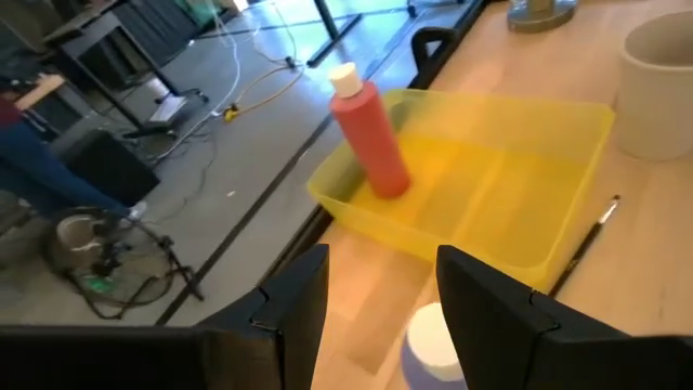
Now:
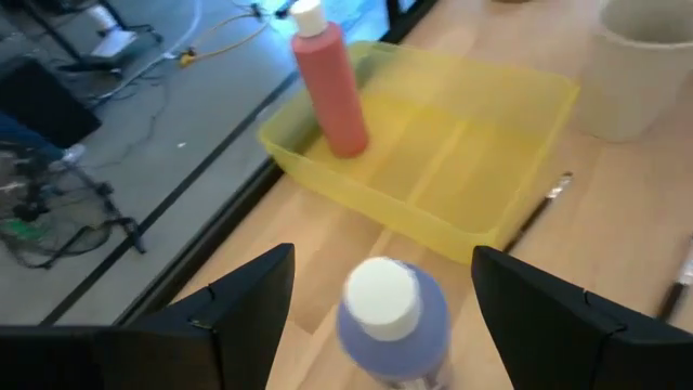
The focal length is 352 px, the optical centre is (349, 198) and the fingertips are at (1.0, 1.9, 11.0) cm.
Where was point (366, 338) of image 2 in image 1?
[429, 376]
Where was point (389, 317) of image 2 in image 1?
[447, 359]
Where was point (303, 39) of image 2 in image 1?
[342, 100]
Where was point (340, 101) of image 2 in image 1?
[380, 149]
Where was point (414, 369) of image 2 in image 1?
out of view
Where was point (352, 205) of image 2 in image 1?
[400, 246]
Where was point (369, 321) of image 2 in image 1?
[430, 363]
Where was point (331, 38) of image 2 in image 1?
[368, 95]
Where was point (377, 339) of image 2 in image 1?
[439, 379]
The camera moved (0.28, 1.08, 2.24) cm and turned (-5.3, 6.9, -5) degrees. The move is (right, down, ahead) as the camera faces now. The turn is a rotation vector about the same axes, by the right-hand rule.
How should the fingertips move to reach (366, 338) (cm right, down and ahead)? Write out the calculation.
Same point in image 1: (429, 376)
Lens distortion: small
Without the rotation = (429, 376) rotated by (5.3, -6.9, 5) degrees = (370, 338)
Parallax in x = 370 - 366 = 4 px, too small to triangulate
Estimated depth: about 13.5 cm
Right of the camera = (x - centre x) * depth / focal length = (366 - 349) * 13.5 / 352 = 0.7 cm
Down from the camera = (y - centre y) * depth / focal length = (338 - 198) * 13.5 / 352 = 5.4 cm
Offset = (right, down, depth) - fingertips = (0.7, 5.4, 13.5) - (1.0, 1.9, 11.0) = (-0.3, 3.5, 2.5) cm
Would the fingertips close on that exact spot? no
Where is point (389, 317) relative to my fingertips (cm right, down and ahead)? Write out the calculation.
Same point in image 1: (447, 359)
Lens distortion: small
Without the rotation = (447, 359) rotated by (5.3, -6.9, 5) degrees = (388, 324)
Parallax in y = 324 - 317 = 7 px, too small to triangulate
Estimated depth: about 12.4 cm
Right of the camera = (x - centre x) * depth / focal length = (389 - 349) * 12.4 / 352 = 1.4 cm
Down from the camera = (y - centre y) * depth / focal length = (317 - 198) * 12.4 / 352 = 4.2 cm
Offset = (right, down, depth) - fingertips = (1.4, 4.2, 12.4) - (1.0, 1.9, 11.0) = (0.4, 2.3, 1.4) cm
Would the fingertips close on that exact spot? no
